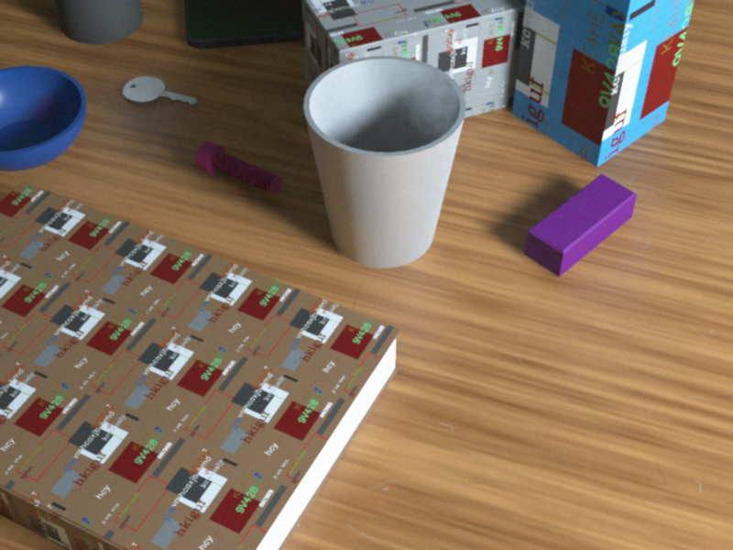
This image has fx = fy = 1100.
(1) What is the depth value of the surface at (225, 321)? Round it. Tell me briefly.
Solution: 22 inches.
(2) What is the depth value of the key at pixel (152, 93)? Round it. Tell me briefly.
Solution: 29 inches.
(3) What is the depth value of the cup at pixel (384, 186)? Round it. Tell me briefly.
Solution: 22 inches.
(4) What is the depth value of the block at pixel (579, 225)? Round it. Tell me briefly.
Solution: 24 inches.
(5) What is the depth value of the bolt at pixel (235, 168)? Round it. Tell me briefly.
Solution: 26 inches.
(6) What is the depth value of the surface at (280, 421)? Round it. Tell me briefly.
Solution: 20 inches.
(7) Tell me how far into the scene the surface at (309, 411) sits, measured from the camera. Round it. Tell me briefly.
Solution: I'd say 20 inches.
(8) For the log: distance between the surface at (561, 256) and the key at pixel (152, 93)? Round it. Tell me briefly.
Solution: Roughly 12 inches in a straight line.
